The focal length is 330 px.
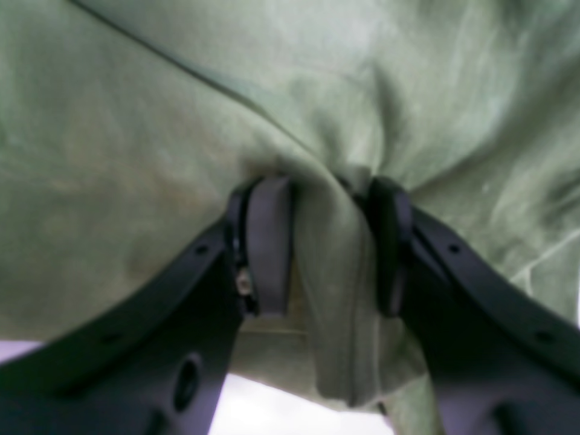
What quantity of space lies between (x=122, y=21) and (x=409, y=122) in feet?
0.306

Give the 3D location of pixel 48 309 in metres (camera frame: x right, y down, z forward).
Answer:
(-0.082, 0.031, 0.123)

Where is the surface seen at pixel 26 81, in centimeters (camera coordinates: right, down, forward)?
(-8.1, -4.2, 11.2)

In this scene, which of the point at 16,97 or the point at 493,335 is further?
the point at 16,97

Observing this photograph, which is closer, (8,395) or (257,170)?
(8,395)

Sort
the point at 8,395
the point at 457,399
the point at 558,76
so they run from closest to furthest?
1. the point at 8,395
2. the point at 457,399
3. the point at 558,76

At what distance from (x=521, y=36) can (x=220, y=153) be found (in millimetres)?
102

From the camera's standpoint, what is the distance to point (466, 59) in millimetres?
99

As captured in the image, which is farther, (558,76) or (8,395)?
(558,76)

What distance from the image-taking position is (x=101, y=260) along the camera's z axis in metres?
0.120

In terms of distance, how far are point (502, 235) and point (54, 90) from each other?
0.494 ft

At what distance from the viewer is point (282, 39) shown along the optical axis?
0.106 metres

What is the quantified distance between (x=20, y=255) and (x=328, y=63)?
0.120 metres

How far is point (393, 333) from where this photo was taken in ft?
0.326

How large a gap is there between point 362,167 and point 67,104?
95 mm

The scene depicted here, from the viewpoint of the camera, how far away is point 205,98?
10.5 centimetres

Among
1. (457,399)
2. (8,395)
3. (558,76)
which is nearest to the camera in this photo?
(8,395)

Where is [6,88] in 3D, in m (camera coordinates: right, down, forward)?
(-0.087, -0.040, 0.112)

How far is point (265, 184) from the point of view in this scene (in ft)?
0.304

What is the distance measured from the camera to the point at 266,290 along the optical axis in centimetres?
9.2

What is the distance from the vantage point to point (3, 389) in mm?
47

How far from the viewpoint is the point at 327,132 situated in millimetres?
106

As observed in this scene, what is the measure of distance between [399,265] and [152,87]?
0.297 feet
